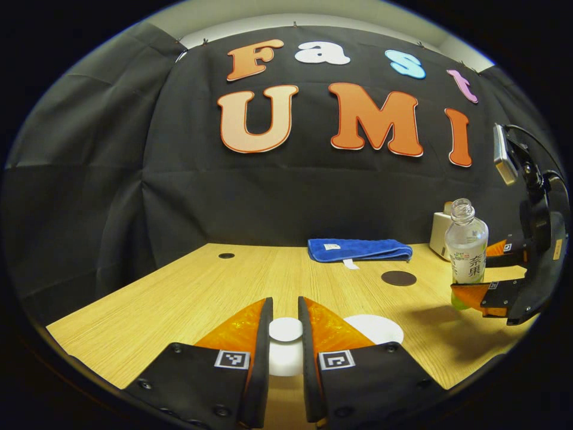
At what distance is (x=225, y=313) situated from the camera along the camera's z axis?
0.913ft

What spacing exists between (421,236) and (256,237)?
680 millimetres

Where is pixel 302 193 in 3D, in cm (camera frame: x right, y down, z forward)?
(5.8, -8.5, 66.8)

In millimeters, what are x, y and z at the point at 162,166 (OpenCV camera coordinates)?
(-481, -216, 610)

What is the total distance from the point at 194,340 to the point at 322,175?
2.075ft

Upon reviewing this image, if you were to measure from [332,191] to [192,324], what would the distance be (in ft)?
1.983

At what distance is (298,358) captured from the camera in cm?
7.3

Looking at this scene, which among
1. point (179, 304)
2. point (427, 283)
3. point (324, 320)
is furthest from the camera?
point (427, 283)

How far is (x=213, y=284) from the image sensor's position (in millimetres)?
389

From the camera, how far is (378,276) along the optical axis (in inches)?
17.03

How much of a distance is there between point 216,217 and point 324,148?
500 millimetres

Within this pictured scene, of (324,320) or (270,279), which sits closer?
(324,320)

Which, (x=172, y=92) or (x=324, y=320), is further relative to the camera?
(x=172, y=92)

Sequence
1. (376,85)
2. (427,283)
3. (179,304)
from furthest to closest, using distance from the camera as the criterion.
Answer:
(376,85)
(427,283)
(179,304)

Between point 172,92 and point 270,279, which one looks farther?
point 172,92

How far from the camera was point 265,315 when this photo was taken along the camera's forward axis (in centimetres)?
10.9

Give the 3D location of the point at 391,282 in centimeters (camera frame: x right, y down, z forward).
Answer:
(25.6, 18.4, 38.9)

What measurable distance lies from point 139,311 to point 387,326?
15.18 inches

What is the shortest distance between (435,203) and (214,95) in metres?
1.031

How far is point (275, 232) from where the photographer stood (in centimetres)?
71.0

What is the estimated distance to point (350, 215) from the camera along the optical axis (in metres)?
0.670

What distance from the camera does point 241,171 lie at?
664 mm

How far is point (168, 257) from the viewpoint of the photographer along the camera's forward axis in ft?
2.208
